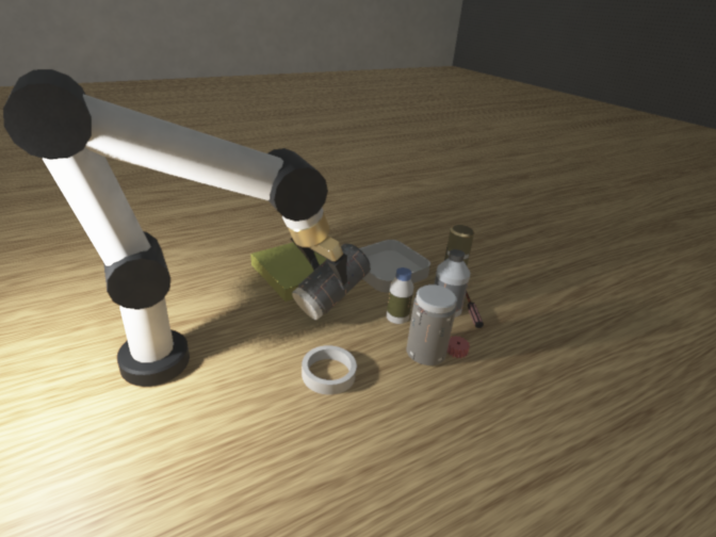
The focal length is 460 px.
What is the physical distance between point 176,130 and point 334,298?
0.41m

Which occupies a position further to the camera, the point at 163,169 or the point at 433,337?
the point at 433,337

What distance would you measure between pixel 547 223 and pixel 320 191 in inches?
36.93

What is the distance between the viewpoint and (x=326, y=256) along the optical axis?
0.80m

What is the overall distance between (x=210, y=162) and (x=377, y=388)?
0.46 metres

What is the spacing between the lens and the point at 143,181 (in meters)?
1.49

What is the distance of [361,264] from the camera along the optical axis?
2.953 ft

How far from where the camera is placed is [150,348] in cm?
74.9

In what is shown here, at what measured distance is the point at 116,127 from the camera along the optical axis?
0.56 m

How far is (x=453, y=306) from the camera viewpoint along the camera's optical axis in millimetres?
799

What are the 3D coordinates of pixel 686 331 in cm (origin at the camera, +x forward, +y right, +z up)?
(100.7, 68.1, -13.1)

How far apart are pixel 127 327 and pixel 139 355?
0.182 ft

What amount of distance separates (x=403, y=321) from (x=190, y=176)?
0.52 meters

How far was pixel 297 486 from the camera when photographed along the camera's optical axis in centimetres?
64.0

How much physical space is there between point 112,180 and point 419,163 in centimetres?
135.8

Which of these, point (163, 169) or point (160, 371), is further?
point (160, 371)

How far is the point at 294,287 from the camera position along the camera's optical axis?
0.98m

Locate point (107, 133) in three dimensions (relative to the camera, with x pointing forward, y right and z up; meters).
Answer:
(0.556, -0.314, 0.169)

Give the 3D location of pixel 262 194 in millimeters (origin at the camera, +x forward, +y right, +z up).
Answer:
(697, -146, 113)

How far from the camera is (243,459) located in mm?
666

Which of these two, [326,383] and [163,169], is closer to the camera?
[163,169]
